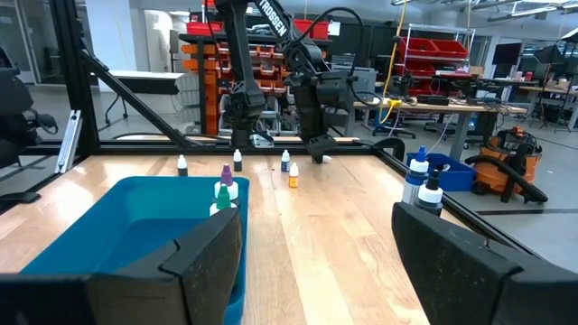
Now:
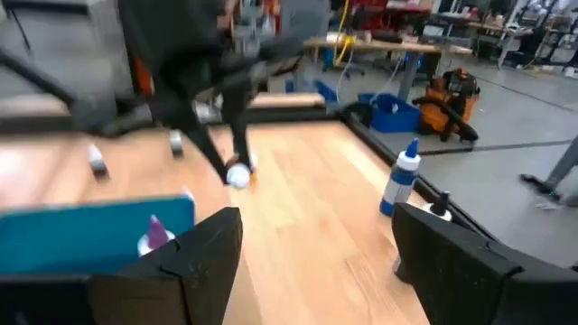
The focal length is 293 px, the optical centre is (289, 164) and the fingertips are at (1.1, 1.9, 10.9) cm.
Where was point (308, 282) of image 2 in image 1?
[330, 247]
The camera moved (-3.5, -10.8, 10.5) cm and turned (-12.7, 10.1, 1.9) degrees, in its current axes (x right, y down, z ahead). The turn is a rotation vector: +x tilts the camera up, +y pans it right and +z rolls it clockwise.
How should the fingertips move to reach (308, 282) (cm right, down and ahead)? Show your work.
Same point in image 1: (330, 247)
Lens distortion: small
Corrected for the turn = (330, 247) rotated by (12.7, -10.1, -1.9) degrees = (279, 179)
Disparity in y = 179 − 282 = -103 px
Pixels from centre = 179 − 164 = 15 px
Depth = (focal length × move down − pixels from centre × move ahead) ÷ disparity = (293 × (-10.8) − 15 × 10.5) ÷ (-103) = (-3164.4 − 157.5) ÷ (-103) = -3321.9 ÷ (-103) = 32.3 cm
Right of the camera ≈ 2.0 cm
Down from the camera ≈ 13.1 cm
Offset = (right, down, depth) − fingertips = (2.0, 13.1, 32.3) − (1.1, 1.9, 10.9) = (0.9, 11.2, 21.4) cm
Between the fingers? no
